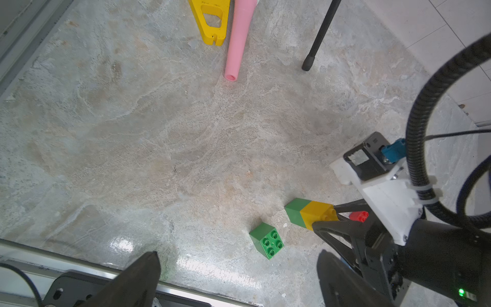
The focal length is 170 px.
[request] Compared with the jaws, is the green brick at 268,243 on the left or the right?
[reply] right
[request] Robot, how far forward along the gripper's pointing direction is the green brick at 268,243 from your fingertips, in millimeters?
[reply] 108 millimeters
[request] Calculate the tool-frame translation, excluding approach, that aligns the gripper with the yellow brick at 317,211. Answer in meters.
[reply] right by 0.118 meters, down by 0.089 meters
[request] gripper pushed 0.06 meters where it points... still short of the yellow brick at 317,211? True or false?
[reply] true
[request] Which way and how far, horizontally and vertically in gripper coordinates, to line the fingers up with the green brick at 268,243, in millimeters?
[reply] right by 44 millimeters, down by 122 millimeters
